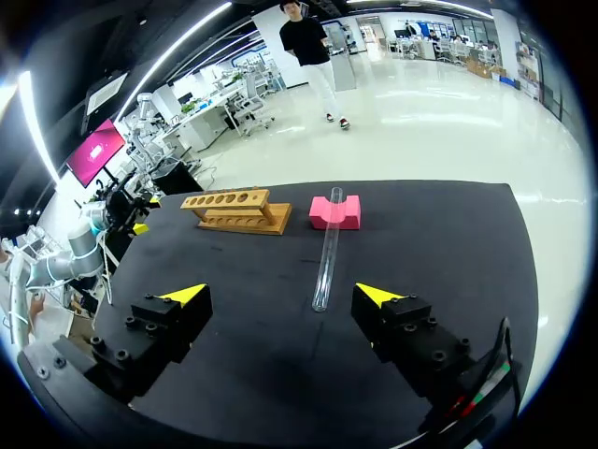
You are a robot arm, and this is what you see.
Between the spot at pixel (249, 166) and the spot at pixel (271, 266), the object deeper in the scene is the spot at pixel (249, 166).
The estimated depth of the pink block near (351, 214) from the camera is 286 millimeters.
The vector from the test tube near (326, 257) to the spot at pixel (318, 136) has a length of 2152 millimeters.
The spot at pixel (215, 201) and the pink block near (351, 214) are 252 millimeters apart.
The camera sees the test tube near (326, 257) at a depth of 297 millimeters.
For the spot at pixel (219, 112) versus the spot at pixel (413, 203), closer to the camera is the spot at pixel (413, 203).
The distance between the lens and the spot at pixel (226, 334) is 271 millimeters.
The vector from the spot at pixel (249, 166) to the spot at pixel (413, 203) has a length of 2189 millimeters.
